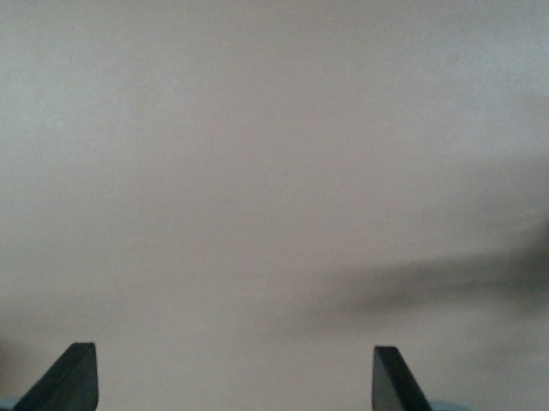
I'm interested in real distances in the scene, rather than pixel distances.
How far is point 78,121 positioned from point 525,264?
1.874 ft

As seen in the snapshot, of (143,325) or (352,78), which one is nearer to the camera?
(352,78)

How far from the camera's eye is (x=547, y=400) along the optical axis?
0.611 m

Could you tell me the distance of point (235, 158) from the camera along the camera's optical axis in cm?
55.9

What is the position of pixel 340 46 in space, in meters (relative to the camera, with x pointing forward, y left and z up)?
(0.542, -0.077, 0.186)

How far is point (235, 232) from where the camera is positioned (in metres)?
0.573

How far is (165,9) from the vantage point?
20.95 inches

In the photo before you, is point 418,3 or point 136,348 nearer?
point 418,3

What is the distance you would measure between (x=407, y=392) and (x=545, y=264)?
55.2 centimetres

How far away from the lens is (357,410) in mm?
610

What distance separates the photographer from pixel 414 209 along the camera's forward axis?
0.573 m

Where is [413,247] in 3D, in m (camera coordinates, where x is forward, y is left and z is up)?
(0.580, -0.170, -0.052)

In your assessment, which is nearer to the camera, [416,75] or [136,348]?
[416,75]

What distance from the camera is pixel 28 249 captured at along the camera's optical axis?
57.1 cm

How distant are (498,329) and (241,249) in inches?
13.34

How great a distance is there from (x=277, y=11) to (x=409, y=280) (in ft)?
1.186

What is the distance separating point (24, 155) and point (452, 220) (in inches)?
20.53

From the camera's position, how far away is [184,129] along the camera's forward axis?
55.3cm

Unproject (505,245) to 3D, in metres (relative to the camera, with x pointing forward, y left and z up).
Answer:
(0.582, -0.285, -0.049)

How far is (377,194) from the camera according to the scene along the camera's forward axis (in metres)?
0.569

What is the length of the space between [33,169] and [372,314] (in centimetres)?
44.9
